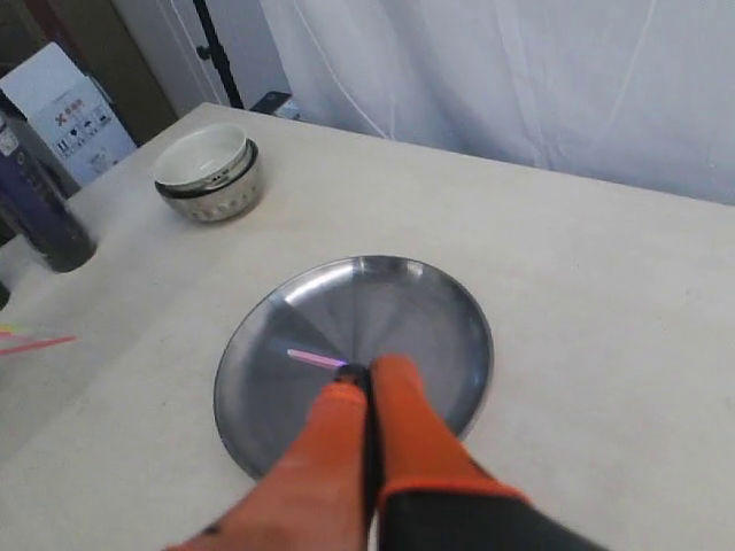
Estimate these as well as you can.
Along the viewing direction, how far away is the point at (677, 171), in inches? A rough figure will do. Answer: 25in.
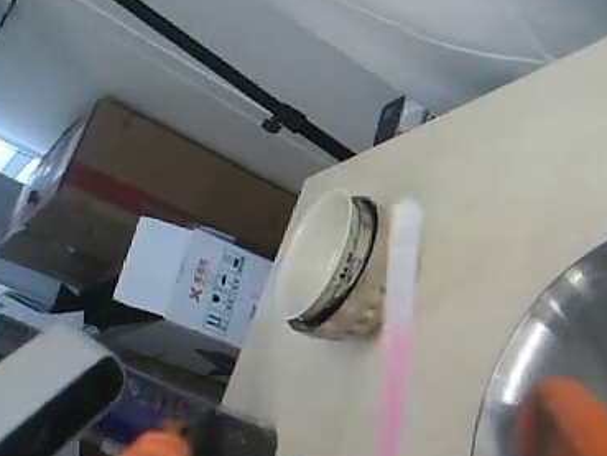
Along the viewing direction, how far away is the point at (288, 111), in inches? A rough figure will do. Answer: 42in.
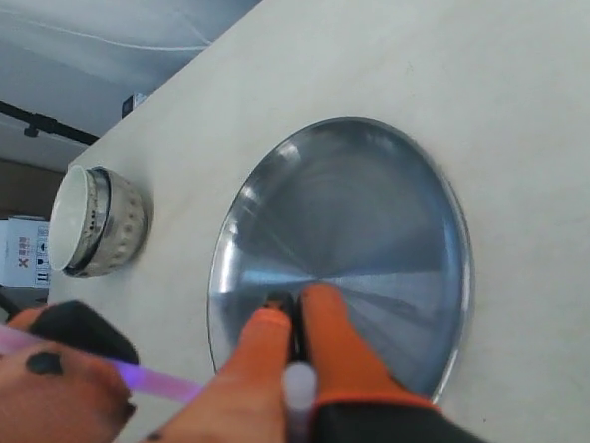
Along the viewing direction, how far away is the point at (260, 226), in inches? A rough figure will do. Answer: 18in.
